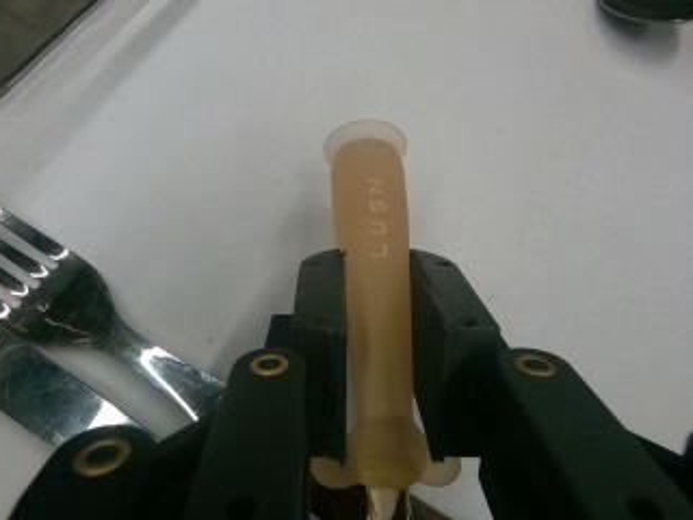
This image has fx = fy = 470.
Query: What's the camera's distance to the translucent amber handle at [375, 269]?
Result: Looks like 84 millimetres.
Query: What depth would a depth sensor at the camera report for the point at [455, 230]?
Result: About 143 millimetres.
Query: Kindly provide the distance between the point at [20, 328] and the translucent amber handle at [375, 269].
Result: Around 93 millimetres.
Query: Which is the far one, the point at [451, 308] or the point at [349, 44]?
Result: The more distant is the point at [349, 44].
Query: Could you estimate how far the point at [20, 328] is from the camera?
Result: It's 114 millimetres away.
